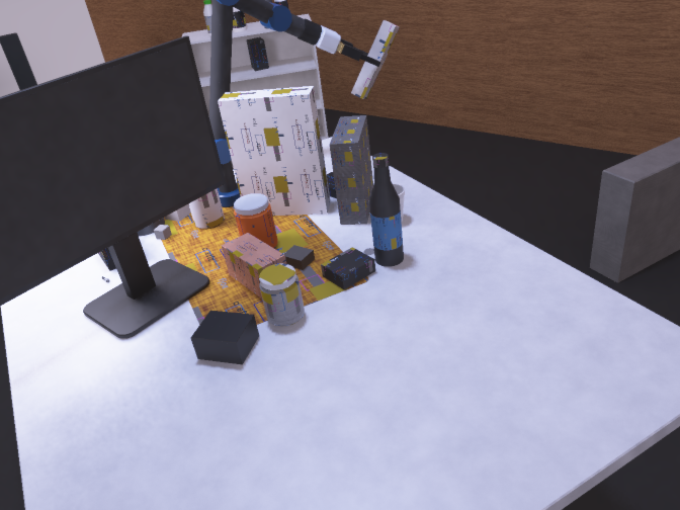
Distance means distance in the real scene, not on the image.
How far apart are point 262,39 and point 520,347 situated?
6.528 feet

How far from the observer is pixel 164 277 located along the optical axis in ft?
4.123

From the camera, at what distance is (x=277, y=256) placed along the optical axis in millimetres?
1151

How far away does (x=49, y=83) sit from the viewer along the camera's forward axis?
95.1cm

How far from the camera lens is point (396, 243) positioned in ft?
3.883

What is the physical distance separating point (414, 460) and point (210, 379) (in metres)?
0.374

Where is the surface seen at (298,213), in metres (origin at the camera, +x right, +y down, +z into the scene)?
(-0.102, -0.102, 1.434)

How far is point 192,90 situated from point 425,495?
844 mm

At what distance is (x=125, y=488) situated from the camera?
832 mm

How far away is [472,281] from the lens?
113.4 centimetres

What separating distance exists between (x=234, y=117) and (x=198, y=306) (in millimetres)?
434

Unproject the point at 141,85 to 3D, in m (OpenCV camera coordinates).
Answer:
(-0.360, -0.307, 1.073)

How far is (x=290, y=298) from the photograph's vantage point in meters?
1.054

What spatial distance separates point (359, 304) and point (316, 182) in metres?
0.382

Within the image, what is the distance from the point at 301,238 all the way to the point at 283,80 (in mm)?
1598

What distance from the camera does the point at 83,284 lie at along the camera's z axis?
50.86 inches

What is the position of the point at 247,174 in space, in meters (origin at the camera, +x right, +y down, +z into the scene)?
(-0.218, -0.189, 1.395)

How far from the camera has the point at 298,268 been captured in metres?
1.240
